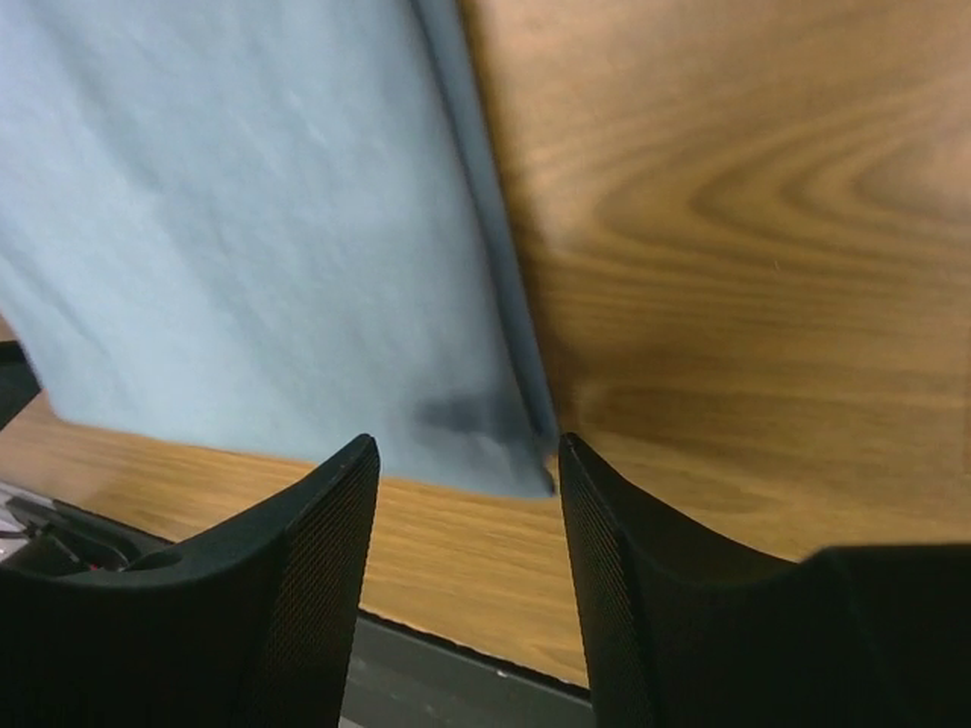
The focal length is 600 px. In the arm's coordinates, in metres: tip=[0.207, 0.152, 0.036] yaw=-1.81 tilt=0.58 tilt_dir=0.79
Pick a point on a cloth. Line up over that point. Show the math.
Cloth: pixel (258, 258)
Going straight down, the gripper lands at: (496, 411)
Error right in the picture: about -0.078 m
Error up in the picture: about 0.029 m
Picture right, in the arm's axes = (cos(yaw), sin(yaw)) = (cos(-1.81), sin(-1.81)) = (-0.237, -0.972)
Picture up, in the arm's axes = (-sin(yaw), cos(yaw)) = (0.972, -0.237)
Move = error right * picture right + error up * picture up = -0.078 * (-0.237, -0.972) + 0.029 * (0.972, -0.237) = (0.047, 0.069) m
New position = tip + move = (0.207, 0.152) + (0.047, 0.069) = (0.254, 0.221) m
Distance to move = sqrt(0.047^2 + 0.069^2) = 0.083 m
Lined up before moving (within 0.02 m)? 0.083 >= 0.02, so no
